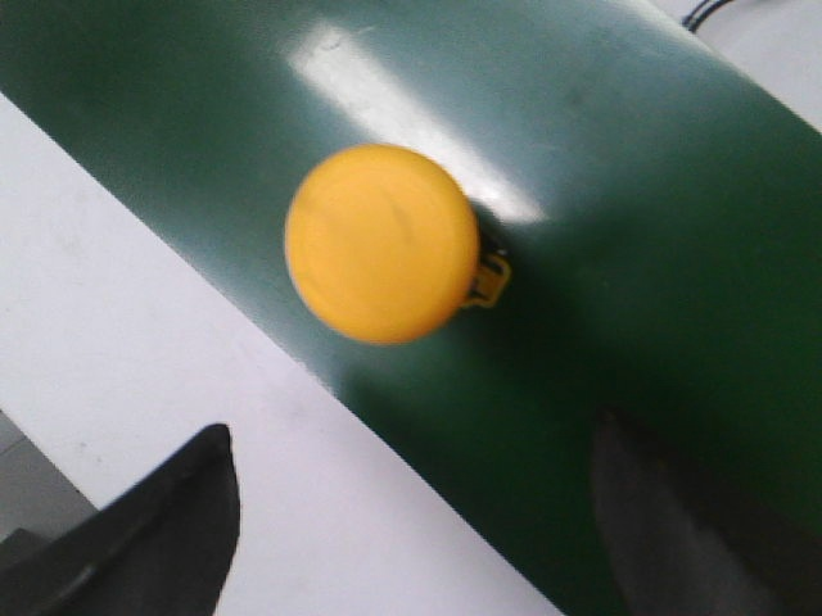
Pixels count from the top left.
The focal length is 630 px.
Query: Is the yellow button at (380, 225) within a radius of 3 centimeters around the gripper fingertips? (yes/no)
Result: No
